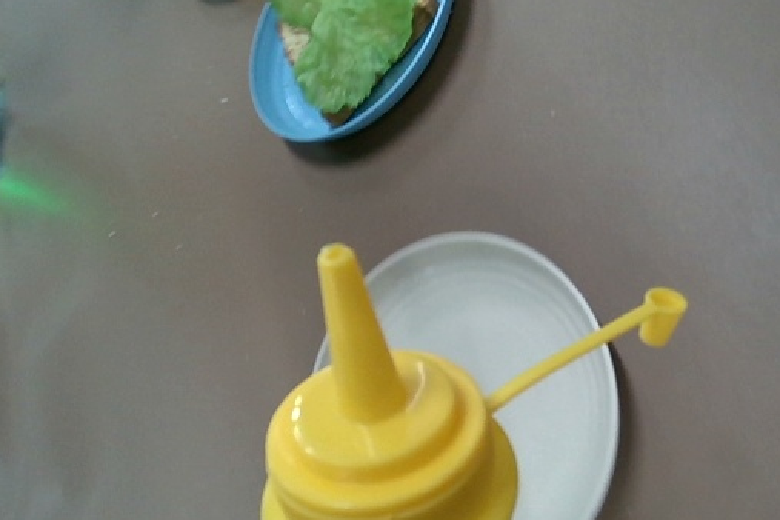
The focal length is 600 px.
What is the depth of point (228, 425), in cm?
44.7
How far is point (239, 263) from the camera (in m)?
0.484
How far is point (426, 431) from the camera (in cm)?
9.4
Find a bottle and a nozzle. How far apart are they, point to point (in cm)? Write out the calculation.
Bottle: pixel (388, 502), depth ≈ 8.8 cm
Nozzle: pixel (371, 394), depth ≈ 9.5 cm
Gap across the image ≈ 1.5 cm
Depth gap = 9.5 − 8.8 = 0.7 cm
Total distance = √(gap across the image² + depth gap²) = √(1.5² + 0.7²) = 1.7 cm
